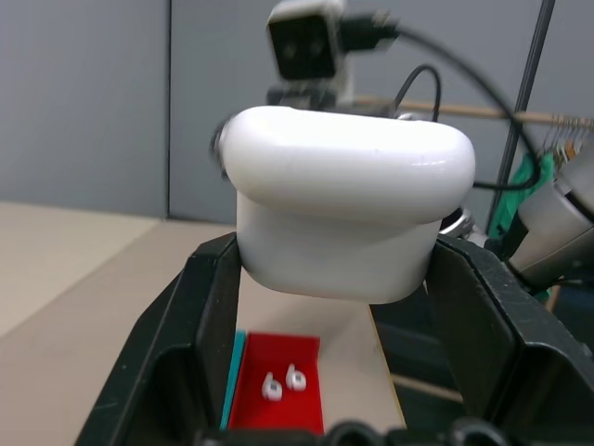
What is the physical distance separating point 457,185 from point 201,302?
0.181 ft

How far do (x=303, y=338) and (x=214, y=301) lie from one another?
29.8cm

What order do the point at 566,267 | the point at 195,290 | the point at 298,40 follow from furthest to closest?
the point at 566,267
the point at 298,40
the point at 195,290

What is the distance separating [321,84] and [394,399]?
26.5 centimetres

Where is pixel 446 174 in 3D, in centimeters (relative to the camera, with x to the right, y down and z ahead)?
(3.0, -1.0, 7.3)

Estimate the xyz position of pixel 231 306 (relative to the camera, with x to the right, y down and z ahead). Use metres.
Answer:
(-0.016, 0.020, 0.089)

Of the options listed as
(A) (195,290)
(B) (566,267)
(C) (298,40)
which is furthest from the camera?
(B) (566,267)

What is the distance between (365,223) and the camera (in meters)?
0.08

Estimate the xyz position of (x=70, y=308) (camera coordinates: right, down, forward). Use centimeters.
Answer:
(-26.4, 9.7, 42.0)

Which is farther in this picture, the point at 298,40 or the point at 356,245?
the point at 298,40

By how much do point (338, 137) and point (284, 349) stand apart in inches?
12.21

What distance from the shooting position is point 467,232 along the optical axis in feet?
1.19

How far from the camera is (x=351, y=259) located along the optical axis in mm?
89

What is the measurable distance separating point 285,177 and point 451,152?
3.4 cm

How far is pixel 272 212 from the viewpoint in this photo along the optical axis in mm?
85

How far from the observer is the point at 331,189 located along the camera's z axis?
0.07 m

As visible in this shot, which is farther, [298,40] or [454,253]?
[298,40]

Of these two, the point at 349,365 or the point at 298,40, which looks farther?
the point at 349,365

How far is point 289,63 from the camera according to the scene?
22.3cm

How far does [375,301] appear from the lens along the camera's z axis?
9.3 cm

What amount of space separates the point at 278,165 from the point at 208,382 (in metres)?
0.04

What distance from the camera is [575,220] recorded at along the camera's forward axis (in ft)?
0.89

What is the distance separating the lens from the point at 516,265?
31.4 cm
